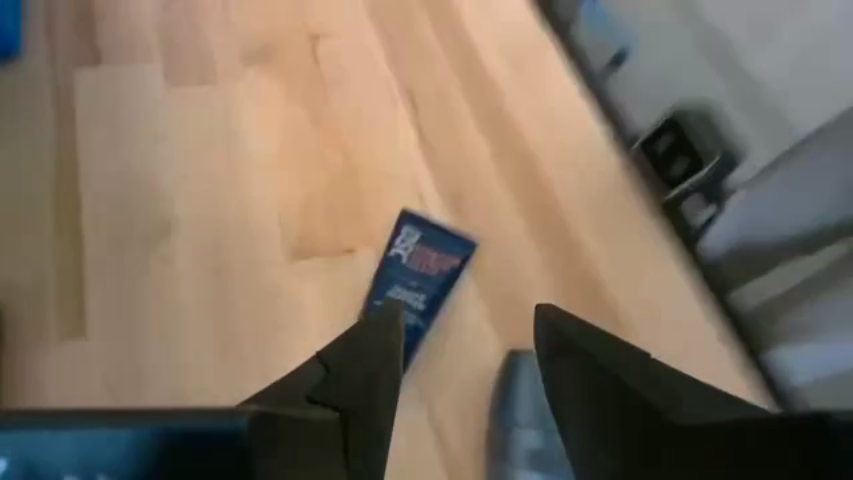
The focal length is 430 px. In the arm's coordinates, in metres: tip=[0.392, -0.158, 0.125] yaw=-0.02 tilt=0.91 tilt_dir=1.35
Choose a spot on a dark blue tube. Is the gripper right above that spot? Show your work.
Dark blue tube: at (420, 271)
Where the gripper would land: (392, 405)
Gap right in the picture ≈ 0.009 m
Gap up in the picture ≈ 0.065 m
Picture right, in the arm's axes = (cos(yaw), sin(yaw)) = (cos(-0.02), sin(-0.02)) = (1.000, -0.020)
Picture up, in the arm's axes = (-sin(yaw), cos(yaw)) = (0.020, 1.000)
Move = gap right × picture right + gap up × picture up = 0.009 × (1.000, -0.020) + 0.065 × (0.020, 1.000) = (0.010, 0.065) m
New position = tip + move = (0.392, -0.158) + (0.010, 0.065) = (0.402, -0.093) m
Distance to move = √(0.010² + 0.065²) = 0.066 m
Lined up (within 0.02 m)? 0.066 ≥ 0.02, so no
